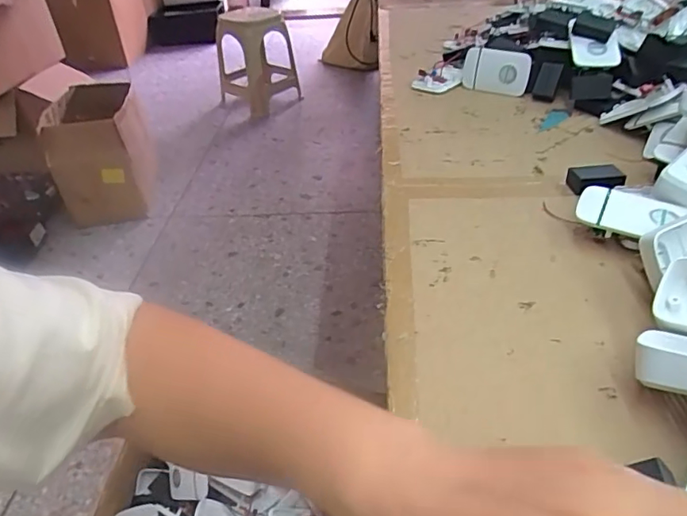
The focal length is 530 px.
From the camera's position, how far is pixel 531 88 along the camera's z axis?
70.7 cm

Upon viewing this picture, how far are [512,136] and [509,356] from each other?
331 millimetres

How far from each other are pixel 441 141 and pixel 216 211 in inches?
51.62

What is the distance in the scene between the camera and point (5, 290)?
0.232m

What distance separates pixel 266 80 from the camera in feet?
7.777

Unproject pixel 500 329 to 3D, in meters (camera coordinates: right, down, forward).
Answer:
(0.114, 0.052, 0.388)

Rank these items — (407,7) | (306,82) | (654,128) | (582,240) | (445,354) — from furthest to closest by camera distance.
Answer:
(306,82)
(407,7)
(654,128)
(582,240)
(445,354)

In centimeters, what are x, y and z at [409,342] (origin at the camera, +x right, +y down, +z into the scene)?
(4.8, 6.2, 38.7)

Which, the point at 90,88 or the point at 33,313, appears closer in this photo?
the point at 33,313

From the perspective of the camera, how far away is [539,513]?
0.169 m

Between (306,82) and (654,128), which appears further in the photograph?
(306,82)

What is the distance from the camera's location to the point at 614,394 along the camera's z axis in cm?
34.1

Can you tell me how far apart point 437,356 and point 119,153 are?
159.4 cm

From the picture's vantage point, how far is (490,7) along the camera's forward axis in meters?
1.018

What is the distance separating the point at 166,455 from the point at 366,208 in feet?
4.931

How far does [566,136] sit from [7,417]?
60.0 cm

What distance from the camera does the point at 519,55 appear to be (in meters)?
0.696

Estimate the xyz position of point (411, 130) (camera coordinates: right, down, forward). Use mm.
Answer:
(83, -157, 653)

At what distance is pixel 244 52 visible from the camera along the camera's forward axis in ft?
7.657

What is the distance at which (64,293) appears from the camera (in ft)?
0.862

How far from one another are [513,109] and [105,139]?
141.9 centimetres

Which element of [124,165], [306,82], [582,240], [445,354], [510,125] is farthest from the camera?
[306,82]

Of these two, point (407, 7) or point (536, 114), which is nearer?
point (536, 114)
